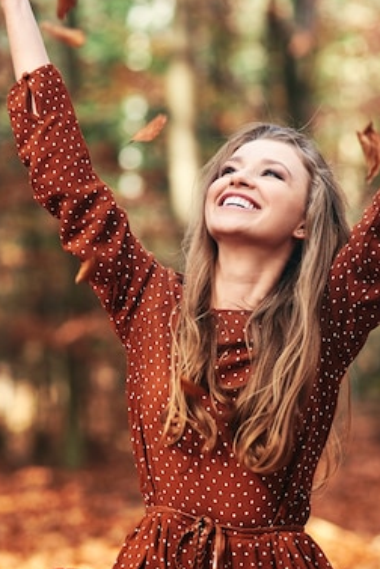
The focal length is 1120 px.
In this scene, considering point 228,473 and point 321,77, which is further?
point 321,77

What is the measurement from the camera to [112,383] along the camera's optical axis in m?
21.6

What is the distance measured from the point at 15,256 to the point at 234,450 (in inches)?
561

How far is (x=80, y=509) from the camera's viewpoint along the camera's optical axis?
1145 centimetres

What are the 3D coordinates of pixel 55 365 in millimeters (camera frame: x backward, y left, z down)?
(-17828, 2147, 1284)

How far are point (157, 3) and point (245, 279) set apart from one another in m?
15.5

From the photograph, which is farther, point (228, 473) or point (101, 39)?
point (101, 39)

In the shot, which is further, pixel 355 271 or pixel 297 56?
pixel 297 56

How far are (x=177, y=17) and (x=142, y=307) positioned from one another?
782 cm

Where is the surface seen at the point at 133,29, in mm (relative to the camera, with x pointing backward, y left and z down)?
(-17847, 888, -4014)

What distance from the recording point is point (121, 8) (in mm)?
18402

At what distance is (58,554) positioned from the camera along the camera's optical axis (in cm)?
778

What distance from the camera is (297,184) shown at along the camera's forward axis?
3571mm

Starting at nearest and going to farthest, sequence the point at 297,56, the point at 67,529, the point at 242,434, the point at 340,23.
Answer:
the point at 242,434 < the point at 67,529 < the point at 297,56 < the point at 340,23

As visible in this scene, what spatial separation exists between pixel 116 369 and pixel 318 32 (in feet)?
22.4

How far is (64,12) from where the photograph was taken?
12.0 feet

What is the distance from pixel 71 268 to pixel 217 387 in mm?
12053

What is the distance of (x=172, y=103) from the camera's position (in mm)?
10777

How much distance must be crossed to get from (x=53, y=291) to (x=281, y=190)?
13.0 m

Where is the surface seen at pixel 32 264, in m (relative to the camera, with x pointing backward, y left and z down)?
(-15.93, 2.23, -0.29)

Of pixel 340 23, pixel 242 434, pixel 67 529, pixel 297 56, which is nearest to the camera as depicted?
pixel 242 434

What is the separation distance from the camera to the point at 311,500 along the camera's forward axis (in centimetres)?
348

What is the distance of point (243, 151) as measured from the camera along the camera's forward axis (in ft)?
12.0
